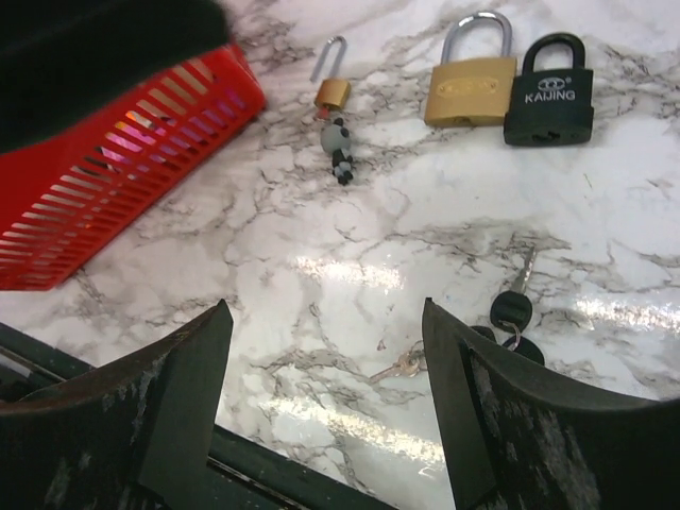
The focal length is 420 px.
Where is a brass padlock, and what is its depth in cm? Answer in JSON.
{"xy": [471, 89], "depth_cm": 32.5}
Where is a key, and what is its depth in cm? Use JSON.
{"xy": [511, 307], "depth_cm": 28.8}
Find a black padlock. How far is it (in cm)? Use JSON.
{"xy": [550, 112], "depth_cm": 28.4}
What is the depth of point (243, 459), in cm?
36.2
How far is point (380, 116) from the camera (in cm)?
37.7
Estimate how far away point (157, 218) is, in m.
0.479
